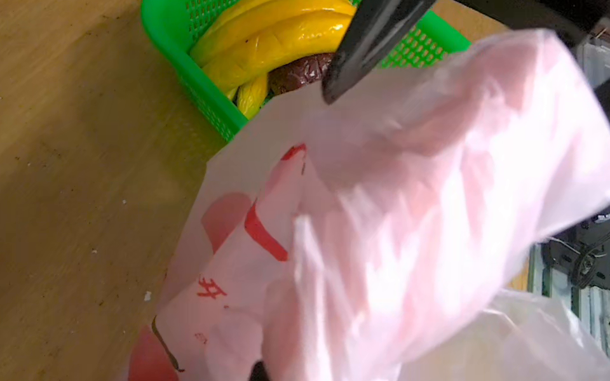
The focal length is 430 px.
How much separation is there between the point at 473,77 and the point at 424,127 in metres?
0.01

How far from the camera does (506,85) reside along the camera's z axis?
0.246ft

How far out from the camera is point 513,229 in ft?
0.24

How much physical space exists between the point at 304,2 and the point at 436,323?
376 mm

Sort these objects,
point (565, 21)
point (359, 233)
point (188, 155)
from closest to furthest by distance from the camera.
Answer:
1. point (359, 233)
2. point (565, 21)
3. point (188, 155)

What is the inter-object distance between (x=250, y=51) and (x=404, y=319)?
0.34 m

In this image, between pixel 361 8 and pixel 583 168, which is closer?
pixel 583 168

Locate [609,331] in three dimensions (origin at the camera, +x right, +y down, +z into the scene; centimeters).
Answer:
(28.3, 12.0, 43.5)

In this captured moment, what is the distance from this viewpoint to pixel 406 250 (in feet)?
0.22

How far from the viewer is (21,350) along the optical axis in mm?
310

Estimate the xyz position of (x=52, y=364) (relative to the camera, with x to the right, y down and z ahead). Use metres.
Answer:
(-0.183, 0.116, 0.312)

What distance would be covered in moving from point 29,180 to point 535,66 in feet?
1.32

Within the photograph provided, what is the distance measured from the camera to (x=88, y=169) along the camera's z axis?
0.38 meters

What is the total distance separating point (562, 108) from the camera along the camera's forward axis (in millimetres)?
75

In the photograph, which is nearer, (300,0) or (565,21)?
(565,21)

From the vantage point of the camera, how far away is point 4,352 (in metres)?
0.31

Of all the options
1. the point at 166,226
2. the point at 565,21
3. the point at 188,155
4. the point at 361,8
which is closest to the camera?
the point at 361,8

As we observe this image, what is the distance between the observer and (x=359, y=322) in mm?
65

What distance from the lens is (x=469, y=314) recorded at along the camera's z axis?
7.3 cm

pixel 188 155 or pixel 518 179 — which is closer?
pixel 518 179

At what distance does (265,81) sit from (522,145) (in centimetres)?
37.4

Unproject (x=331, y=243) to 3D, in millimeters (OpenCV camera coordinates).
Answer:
(4, 7, 67)
